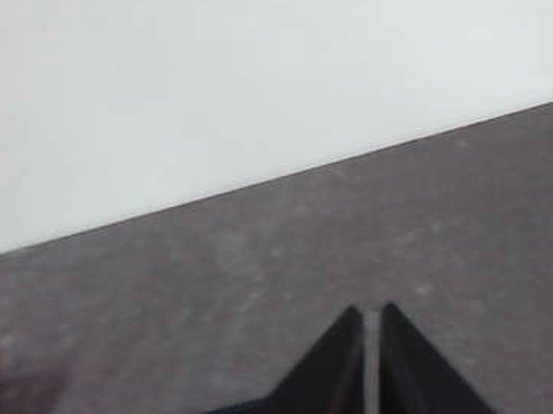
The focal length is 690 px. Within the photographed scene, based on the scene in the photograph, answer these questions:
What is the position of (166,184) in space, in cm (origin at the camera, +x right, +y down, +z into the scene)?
(-12.7, -2.7, 83.3)

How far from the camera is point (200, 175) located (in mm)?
820

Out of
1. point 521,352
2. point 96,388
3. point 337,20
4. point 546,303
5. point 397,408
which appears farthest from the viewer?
point 337,20

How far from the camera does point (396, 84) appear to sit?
731 millimetres

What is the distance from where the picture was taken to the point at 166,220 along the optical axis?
81.7 centimetres

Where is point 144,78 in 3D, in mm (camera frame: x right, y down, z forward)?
(-141, -140, 771)

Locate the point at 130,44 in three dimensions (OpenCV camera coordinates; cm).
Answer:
(-15.3, -17.3, 75.4)

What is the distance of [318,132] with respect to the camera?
2.532 feet

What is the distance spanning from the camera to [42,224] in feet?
2.90

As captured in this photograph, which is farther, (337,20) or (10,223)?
(10,223)

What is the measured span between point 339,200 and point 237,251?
4.44 inches

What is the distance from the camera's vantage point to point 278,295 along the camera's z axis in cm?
59.6

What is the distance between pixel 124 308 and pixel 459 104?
1.298 ft

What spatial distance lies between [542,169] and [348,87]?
0.23 meters

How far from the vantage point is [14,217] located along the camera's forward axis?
883mm

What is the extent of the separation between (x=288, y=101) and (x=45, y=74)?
26.2cm

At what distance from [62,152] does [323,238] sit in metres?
0.35

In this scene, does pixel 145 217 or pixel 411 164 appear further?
pixel 145 217

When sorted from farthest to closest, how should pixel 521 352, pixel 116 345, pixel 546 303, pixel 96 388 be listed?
pixel 116 345
pixel 96 388
pixel 546 303
pixel 521 352

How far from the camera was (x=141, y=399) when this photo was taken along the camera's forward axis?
0.55m

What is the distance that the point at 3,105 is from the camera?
81.2 centimetres

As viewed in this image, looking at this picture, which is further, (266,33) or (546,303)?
(266,33)

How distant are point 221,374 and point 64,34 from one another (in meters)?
0.42
